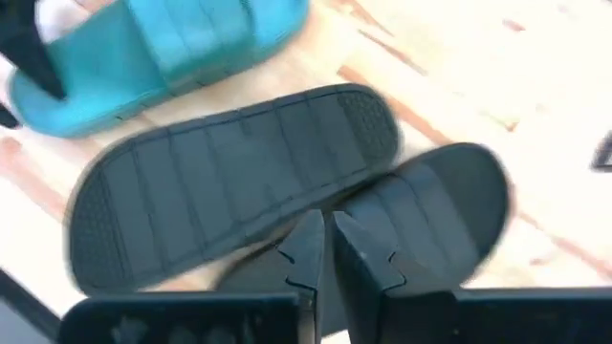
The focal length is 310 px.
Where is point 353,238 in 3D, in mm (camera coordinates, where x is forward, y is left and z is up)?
(85, -13, -18)

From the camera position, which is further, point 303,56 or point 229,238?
point 303,56

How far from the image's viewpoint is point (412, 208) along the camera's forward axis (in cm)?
20.7

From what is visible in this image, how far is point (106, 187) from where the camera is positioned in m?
0.21

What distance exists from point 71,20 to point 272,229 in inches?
11.14

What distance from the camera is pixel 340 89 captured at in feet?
0.78

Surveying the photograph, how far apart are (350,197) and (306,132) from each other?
56 mm

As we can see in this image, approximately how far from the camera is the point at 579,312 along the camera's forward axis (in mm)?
37

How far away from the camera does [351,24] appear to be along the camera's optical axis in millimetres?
281

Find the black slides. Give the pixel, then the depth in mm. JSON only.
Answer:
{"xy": [229, 182], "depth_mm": 211}

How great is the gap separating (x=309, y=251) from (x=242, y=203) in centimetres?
14.2

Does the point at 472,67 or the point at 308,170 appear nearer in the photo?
the point at 308,170

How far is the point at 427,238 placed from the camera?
20.4 cm

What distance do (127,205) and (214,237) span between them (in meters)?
0.06

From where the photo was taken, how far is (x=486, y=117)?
10.64 inches

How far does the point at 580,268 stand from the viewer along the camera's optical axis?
262mm

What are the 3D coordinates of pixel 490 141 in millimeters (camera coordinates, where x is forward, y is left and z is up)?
(269, -160, 26)
